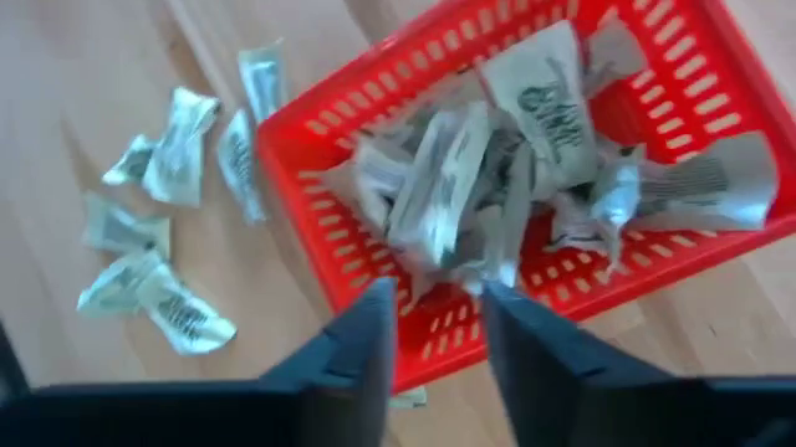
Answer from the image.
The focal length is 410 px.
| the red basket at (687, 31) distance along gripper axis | 42 mm. |
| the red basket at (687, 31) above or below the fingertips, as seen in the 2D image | Above. |
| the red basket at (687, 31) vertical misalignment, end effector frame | 68 mm up. |
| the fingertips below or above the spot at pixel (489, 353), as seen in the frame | Above. |
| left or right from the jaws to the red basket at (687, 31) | Right. |
